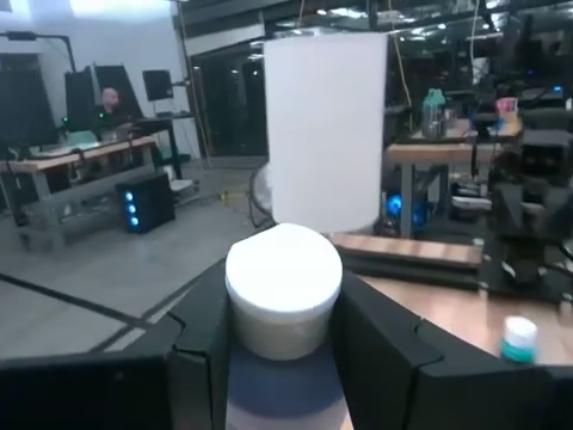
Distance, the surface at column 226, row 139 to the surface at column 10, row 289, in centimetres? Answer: 338.8 cm
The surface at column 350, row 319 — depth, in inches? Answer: 3.3 in
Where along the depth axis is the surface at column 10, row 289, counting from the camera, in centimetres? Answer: 289.5 cm
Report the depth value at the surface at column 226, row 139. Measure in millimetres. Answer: 5523 mm
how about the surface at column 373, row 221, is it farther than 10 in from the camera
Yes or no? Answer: yes
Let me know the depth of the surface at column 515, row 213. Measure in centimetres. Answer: 45.4 cm
